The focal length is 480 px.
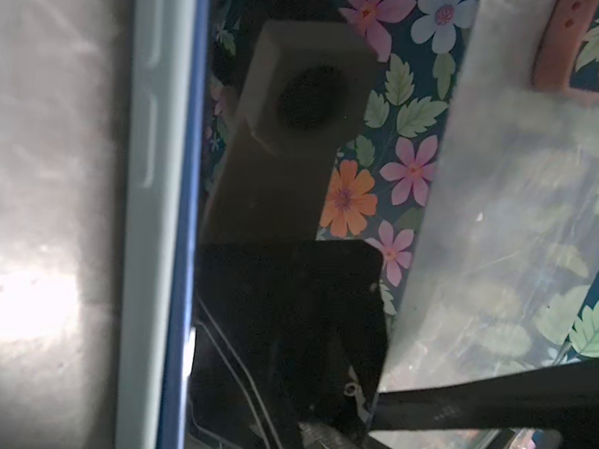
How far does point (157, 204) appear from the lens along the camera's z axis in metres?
0.066

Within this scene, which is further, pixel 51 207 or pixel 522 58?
pixel 522 58

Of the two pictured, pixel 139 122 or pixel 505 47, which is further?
pixel 505 47

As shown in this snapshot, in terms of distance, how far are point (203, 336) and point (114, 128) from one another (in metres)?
0.040

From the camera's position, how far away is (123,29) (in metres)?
0.062

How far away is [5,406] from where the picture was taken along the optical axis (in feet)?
0.199

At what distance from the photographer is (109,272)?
0.070m

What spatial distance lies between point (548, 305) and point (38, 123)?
0.458 m

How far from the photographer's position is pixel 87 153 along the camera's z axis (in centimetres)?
6.2

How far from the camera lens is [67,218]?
0.062 metres

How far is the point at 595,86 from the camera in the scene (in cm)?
22.4

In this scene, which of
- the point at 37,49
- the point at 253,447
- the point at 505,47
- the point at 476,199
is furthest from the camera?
the point at 476,199

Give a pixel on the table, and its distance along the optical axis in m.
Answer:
(6, 305), 0.057 m

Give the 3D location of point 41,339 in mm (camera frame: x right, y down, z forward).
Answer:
(-38, 15, 63)

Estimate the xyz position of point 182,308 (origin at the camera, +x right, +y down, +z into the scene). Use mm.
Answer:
(-18, 12, 71)

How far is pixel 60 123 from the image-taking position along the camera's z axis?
57mm

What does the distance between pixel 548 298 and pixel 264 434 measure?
37.8 cm
